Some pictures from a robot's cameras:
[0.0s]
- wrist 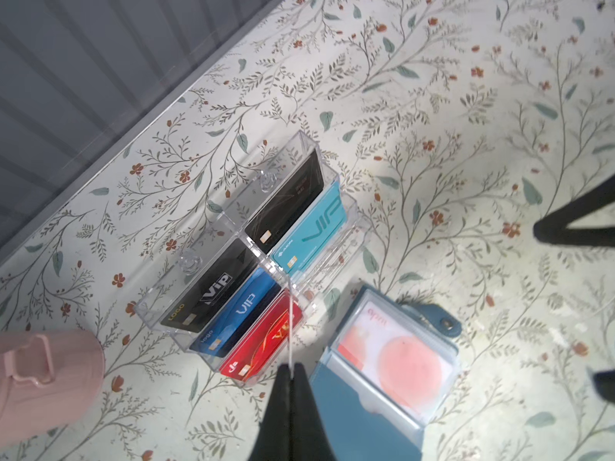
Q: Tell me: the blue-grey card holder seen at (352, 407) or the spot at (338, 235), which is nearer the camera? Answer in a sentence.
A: Pretty sure it's the blue-grey card holder seen at (352, 407).
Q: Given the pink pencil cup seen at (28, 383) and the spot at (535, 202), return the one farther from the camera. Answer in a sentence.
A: The spot at (535, 202) is the farther one.
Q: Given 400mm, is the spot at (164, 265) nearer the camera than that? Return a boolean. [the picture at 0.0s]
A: true
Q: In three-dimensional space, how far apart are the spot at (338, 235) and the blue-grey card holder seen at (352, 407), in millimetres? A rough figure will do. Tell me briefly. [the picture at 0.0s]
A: Estimated: 159mm.
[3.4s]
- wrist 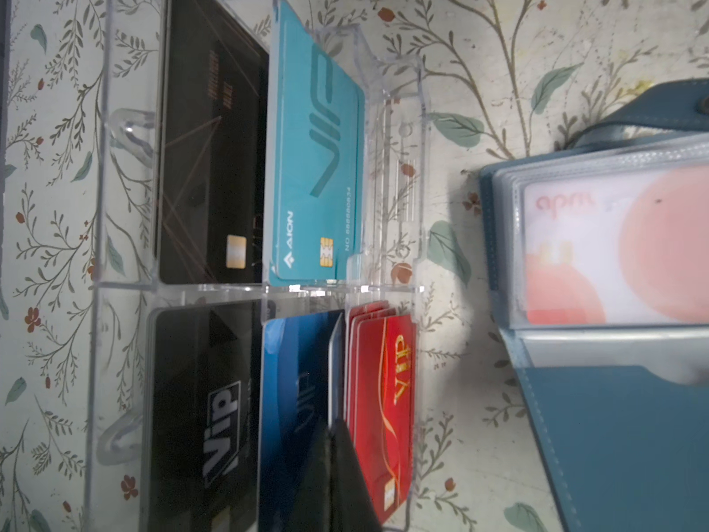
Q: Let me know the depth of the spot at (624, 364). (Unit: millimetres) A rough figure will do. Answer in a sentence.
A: It's 123mm away.
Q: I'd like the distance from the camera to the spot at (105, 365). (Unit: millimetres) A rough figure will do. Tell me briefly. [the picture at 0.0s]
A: Depth: 275mm.
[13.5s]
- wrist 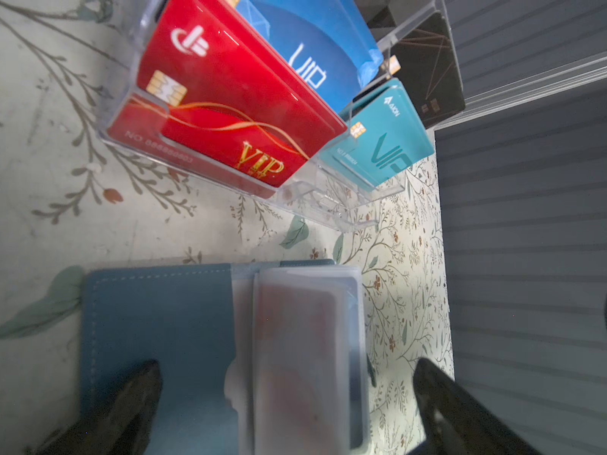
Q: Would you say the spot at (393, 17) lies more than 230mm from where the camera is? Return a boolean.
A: false
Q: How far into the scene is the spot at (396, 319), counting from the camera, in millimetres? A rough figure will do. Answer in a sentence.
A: That's 328mm.
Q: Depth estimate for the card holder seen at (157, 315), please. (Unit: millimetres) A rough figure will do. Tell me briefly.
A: Roughly 99mm from the viewpoint.
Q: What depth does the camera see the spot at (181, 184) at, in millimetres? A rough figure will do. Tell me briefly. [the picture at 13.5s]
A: Looks like 114mm.
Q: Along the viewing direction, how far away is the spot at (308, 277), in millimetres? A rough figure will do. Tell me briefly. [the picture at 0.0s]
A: 293mm or so.
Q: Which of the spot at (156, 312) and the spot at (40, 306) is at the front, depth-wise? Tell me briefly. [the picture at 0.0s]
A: The spot at (156, 312), it seems.
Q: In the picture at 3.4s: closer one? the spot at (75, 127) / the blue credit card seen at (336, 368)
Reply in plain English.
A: The blue credit card seen at (336, 368), by the look of it.
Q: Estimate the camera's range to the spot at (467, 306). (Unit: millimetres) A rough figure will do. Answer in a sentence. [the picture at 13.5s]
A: It's 633mm away.
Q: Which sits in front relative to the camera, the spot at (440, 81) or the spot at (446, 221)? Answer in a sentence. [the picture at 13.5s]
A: The spot at (440, 81) sits closer.
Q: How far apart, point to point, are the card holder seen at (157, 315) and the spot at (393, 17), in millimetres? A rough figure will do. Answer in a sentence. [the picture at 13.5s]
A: They're about 160mm apart.
